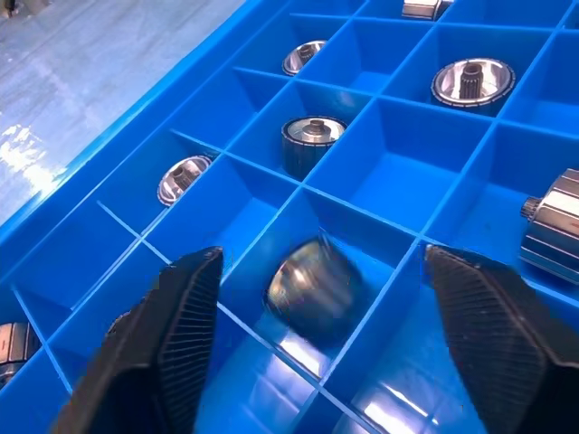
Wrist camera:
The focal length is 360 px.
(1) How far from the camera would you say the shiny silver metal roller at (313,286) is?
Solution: Approximately 13.1 centimeters
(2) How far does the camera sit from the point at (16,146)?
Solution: Approximately 35.4 centimeters
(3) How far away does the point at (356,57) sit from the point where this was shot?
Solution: Approximately 20.8 centimeters
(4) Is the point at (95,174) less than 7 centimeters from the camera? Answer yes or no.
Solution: No
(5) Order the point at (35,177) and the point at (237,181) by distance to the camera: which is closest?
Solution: The point at (237,181)
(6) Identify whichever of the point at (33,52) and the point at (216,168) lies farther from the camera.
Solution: The point at (33,52)
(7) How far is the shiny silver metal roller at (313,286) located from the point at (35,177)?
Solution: Approximately 29.4 centimeters
